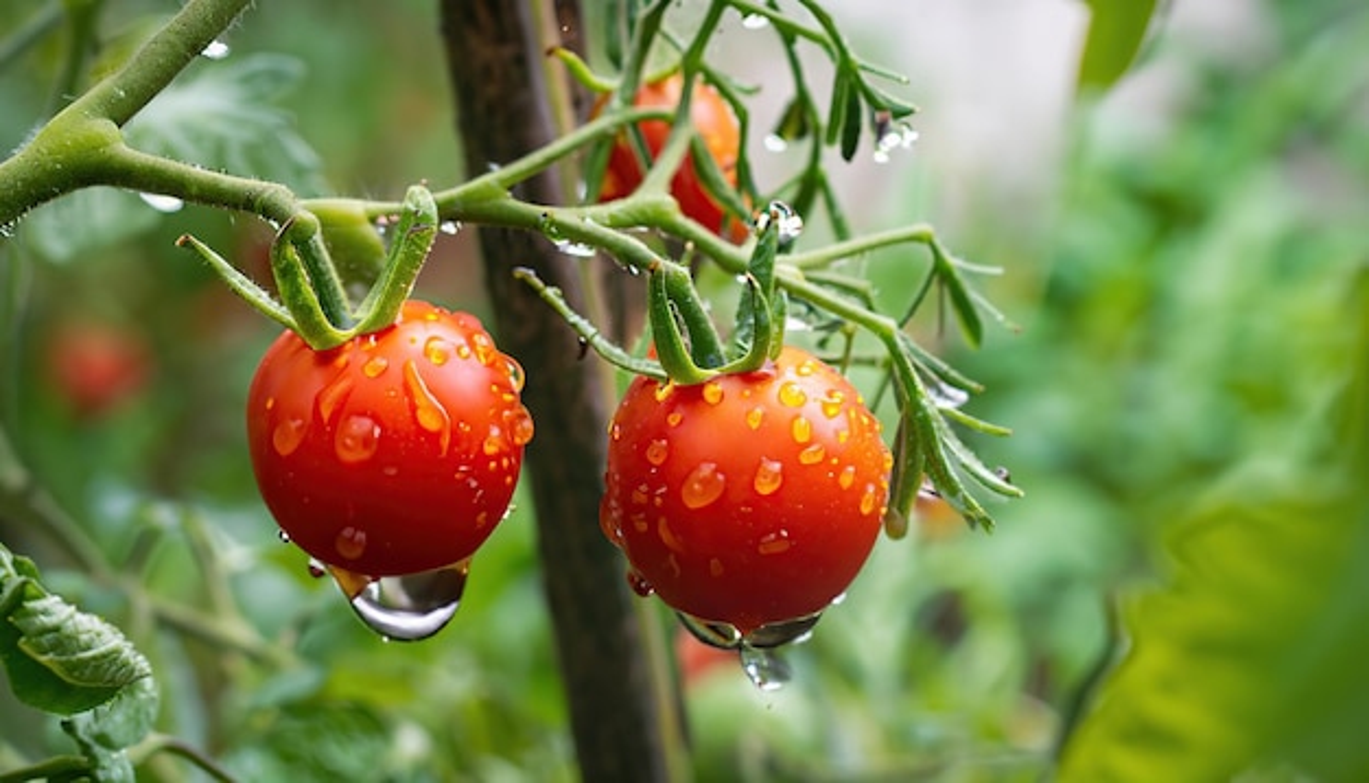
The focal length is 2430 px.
A gripper closing on the ripe tomato near 746,491 needs an opening of about 3.1 centimeters.
Taking its longest dimension, the water droplet on tomato near 412,602 measures about 1.3 centimeters.
The range from the camera to the water droplet on tomato near 412,602 is 28.0 centimeters.
Seen from the camera, the green calyx near 337,267 lies at a depth of 26.5 centimeters.
